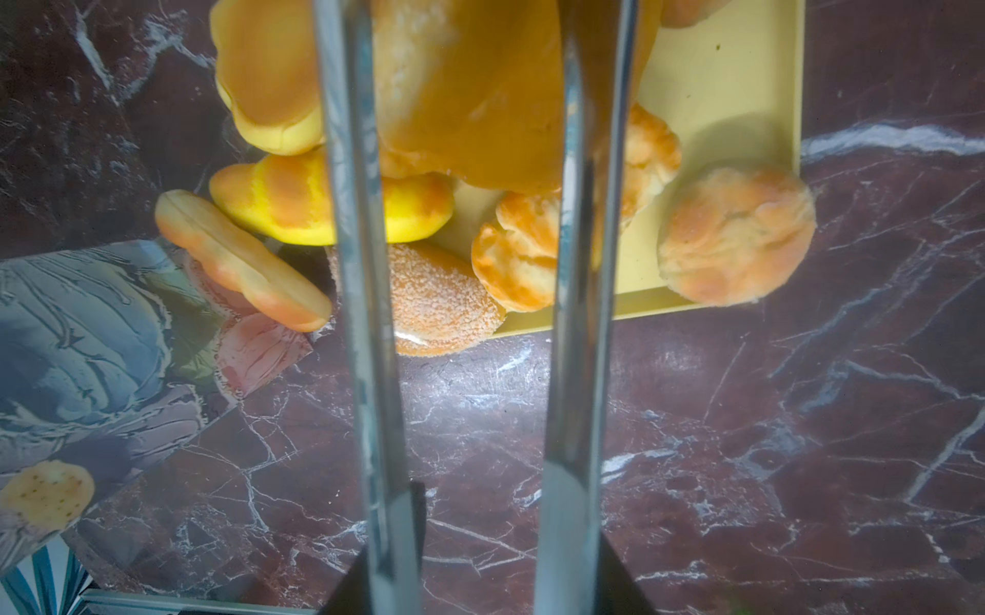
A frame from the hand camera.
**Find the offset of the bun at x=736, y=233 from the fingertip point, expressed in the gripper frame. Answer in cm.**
Right: 11.5 cm, up: 4.3 cm, forward: 9.4 cm

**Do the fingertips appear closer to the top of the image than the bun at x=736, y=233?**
No

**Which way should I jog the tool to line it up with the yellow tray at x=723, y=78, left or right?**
Right

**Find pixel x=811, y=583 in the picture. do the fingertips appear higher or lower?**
Higher

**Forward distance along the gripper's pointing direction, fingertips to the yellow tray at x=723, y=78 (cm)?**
13.7 cm

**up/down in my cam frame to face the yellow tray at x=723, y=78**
Up

